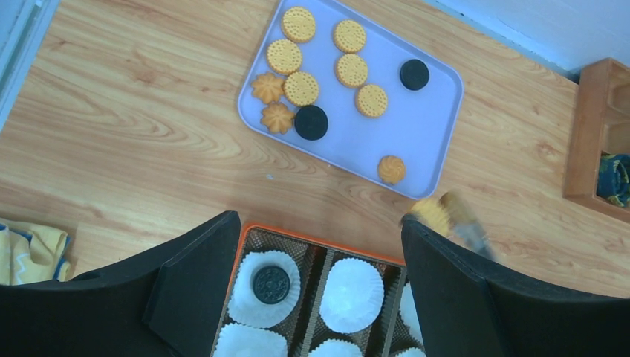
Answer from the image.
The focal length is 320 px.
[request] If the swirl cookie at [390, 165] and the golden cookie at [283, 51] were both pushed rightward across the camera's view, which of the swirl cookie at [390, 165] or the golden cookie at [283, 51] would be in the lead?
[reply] the swirl cookie
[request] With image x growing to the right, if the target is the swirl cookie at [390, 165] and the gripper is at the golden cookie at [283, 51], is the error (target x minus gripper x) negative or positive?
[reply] positive
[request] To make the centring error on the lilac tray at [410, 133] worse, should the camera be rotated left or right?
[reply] left
